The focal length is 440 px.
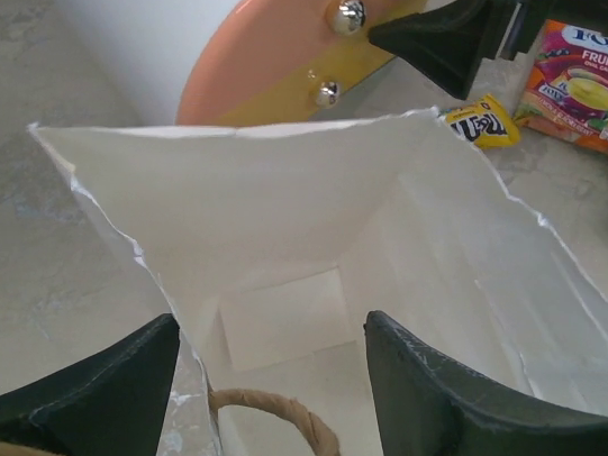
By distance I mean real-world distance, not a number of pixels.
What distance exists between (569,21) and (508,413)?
0.260 meters

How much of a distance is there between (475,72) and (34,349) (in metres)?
0.406

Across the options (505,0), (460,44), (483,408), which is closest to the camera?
(483,408)

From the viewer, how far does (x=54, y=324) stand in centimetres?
37.8

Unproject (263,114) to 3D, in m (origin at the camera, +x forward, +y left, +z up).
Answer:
(0.285, 0.026, 0.073)

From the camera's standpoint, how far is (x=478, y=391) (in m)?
0.080

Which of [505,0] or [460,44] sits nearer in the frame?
[505,0]

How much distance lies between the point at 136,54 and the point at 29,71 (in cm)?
27.5

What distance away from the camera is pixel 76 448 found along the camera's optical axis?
0.074m

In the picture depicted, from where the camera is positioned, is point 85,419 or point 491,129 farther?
point 491,129

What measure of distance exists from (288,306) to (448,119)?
24.8 cm

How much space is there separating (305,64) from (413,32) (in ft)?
0.228

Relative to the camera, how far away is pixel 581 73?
1.600 feet

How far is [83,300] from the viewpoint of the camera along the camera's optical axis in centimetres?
38.6

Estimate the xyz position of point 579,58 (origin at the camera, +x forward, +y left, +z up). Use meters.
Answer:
(0.494, -0.305, 0.187)

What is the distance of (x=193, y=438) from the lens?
1.204 ft

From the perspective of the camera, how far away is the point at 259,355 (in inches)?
15.35

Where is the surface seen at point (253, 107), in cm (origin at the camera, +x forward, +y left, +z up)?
(27.2, 3.1, 7.4)

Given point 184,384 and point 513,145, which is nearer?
point 184,384

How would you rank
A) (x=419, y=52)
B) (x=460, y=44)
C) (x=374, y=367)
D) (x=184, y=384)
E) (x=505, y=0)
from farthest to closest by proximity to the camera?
(x=184, y=384)
(x=419, y=52)
(x=460, y=44)
(x=505, y=0)
(x=374, y=367)

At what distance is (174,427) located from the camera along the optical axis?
0.368 meters

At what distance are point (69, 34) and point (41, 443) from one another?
0.503 metres

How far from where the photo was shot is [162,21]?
22.7 cm
